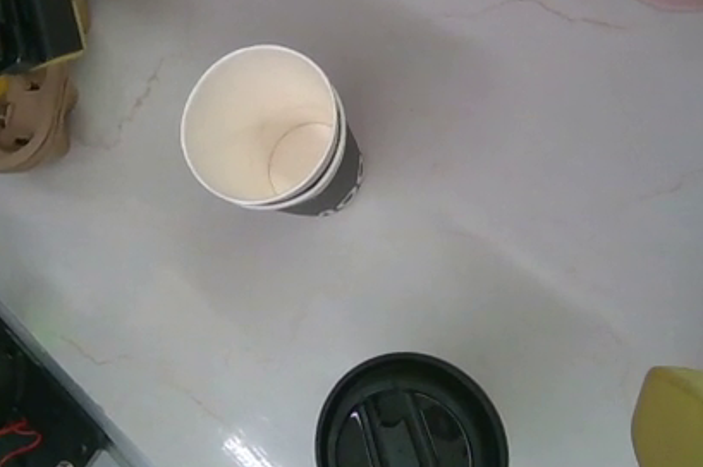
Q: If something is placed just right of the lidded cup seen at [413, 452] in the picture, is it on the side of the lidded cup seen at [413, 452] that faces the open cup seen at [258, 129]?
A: no
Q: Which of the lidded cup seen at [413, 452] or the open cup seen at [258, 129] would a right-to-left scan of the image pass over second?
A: the open cup
